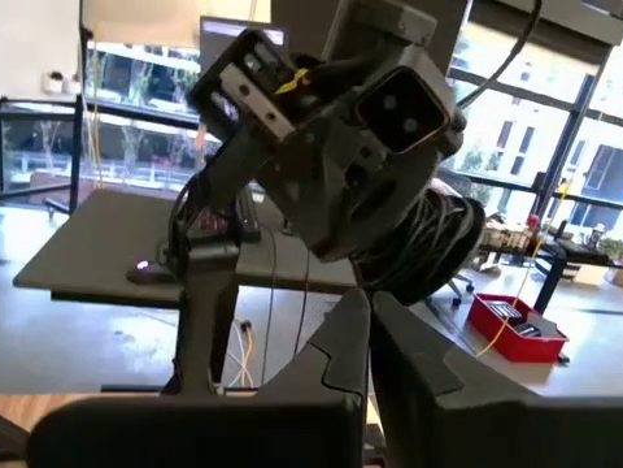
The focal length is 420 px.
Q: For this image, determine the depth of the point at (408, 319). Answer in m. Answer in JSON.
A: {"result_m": 0.09}
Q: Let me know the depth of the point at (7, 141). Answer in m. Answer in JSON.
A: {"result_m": 2.83}
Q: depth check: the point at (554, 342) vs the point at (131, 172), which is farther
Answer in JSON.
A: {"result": "point at (131, 172)"}
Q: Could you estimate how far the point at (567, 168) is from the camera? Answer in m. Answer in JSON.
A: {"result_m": 4.07}
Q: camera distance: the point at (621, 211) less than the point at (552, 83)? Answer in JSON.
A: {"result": false}
